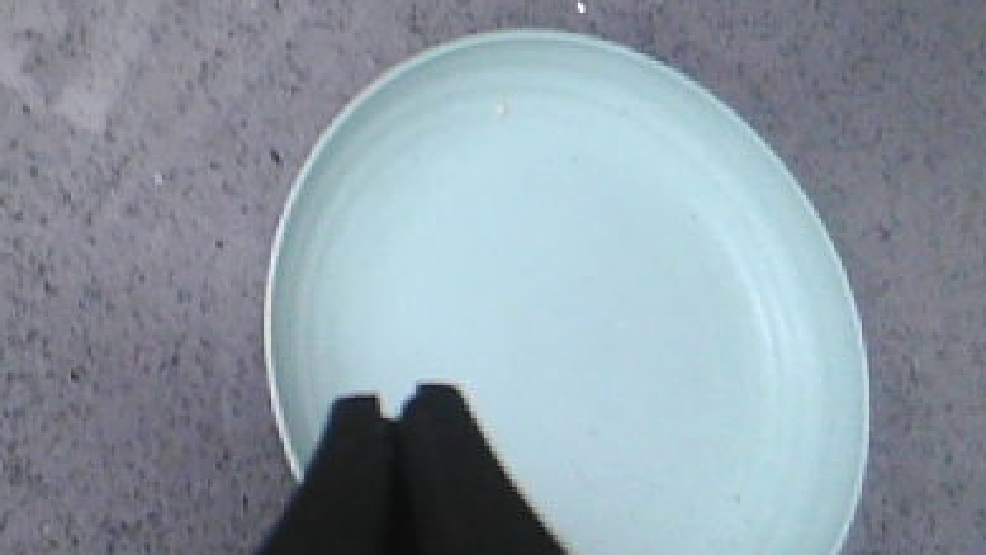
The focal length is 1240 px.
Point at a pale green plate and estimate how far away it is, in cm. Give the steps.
Position in the image: (533, 224)
Opposite edges: (300, 175), (863, 465)
Size in the image = √((863 − 300)² + (465 − 175)²) = 633 px
True size ≈ 20.3 cm
Distance = focal length × true size / size in the image = 1240 × 20.3 / 633 = 39.8 cm
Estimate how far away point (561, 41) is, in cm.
40.9
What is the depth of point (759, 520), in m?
0.398
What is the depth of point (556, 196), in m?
0.415
